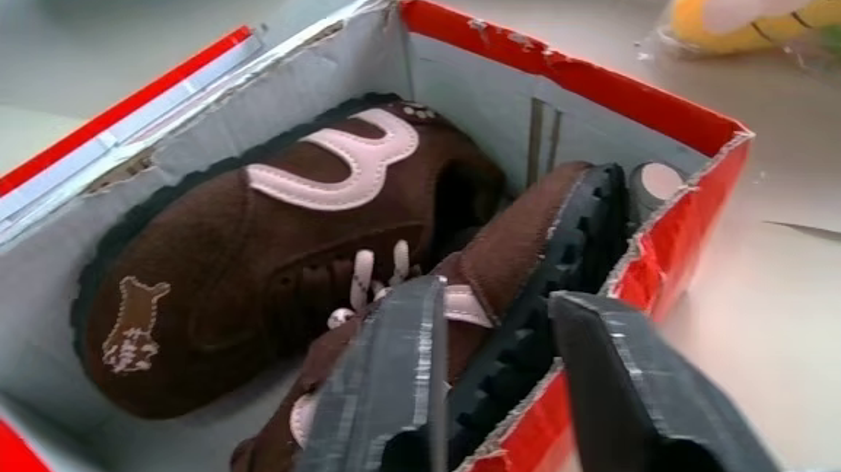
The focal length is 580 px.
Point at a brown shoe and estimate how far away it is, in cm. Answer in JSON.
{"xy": [219, 276], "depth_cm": 17.2}
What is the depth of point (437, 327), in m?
0.079
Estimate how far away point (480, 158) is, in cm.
21.8
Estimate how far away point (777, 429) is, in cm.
17.6
